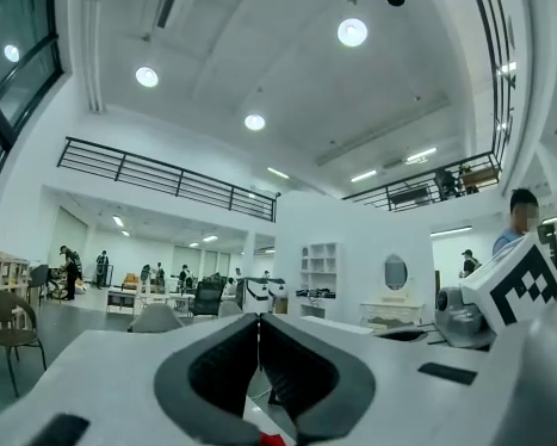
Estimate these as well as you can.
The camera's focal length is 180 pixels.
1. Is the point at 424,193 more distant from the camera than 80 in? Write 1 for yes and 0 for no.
1
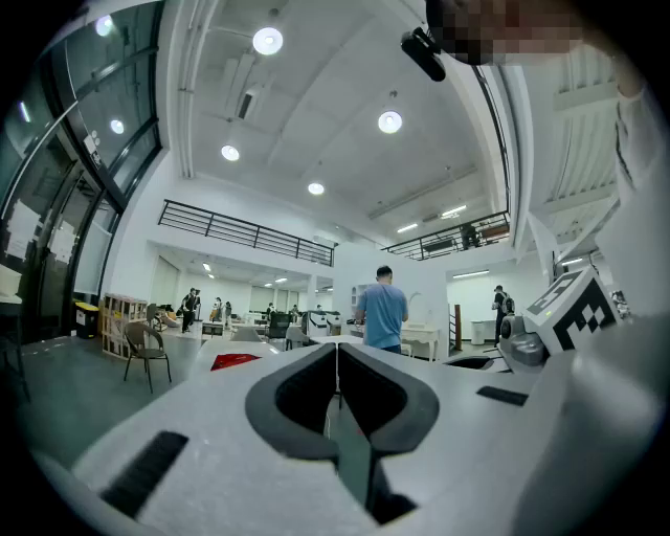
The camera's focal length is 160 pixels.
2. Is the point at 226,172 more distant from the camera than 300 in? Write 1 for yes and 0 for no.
0
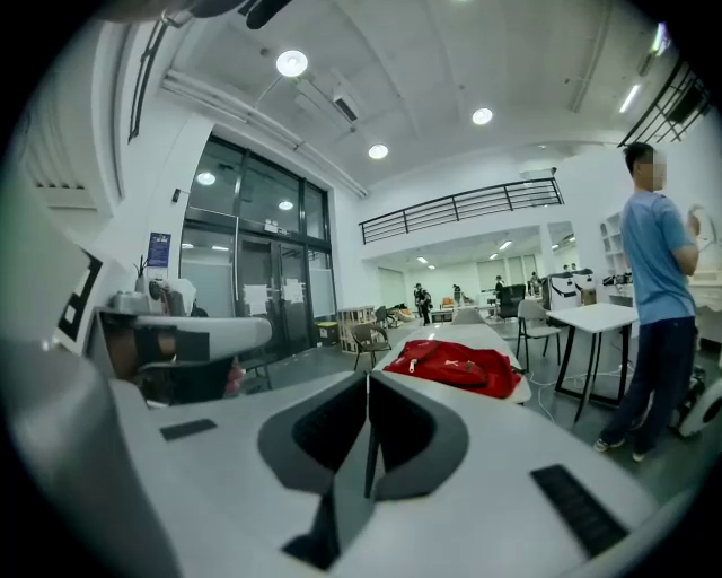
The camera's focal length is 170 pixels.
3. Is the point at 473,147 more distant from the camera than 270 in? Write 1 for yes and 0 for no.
0
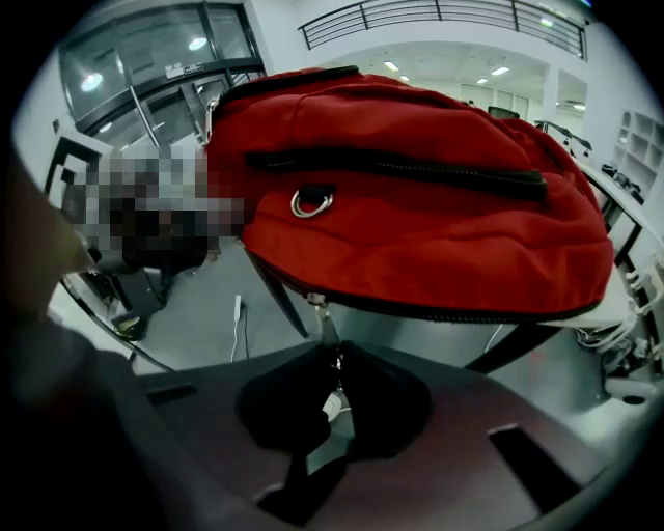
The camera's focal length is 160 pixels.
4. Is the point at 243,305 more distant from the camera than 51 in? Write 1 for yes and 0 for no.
0
